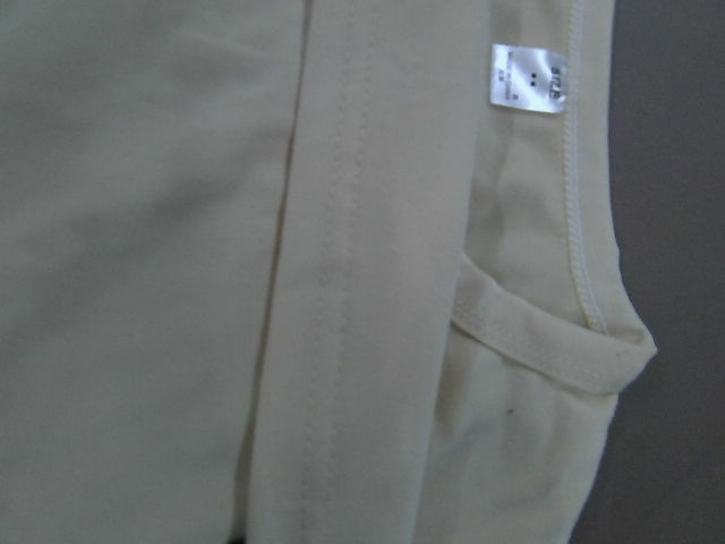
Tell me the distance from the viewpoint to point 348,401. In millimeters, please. I'd estimate 143 millimeters.
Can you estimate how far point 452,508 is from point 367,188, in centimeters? Roughly 9.6 centimeters.
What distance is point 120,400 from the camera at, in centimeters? 13.5 centimeters.
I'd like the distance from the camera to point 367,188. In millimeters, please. Its depth is about 151 millimeters.
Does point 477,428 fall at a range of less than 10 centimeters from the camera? no
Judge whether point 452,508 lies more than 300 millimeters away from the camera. no
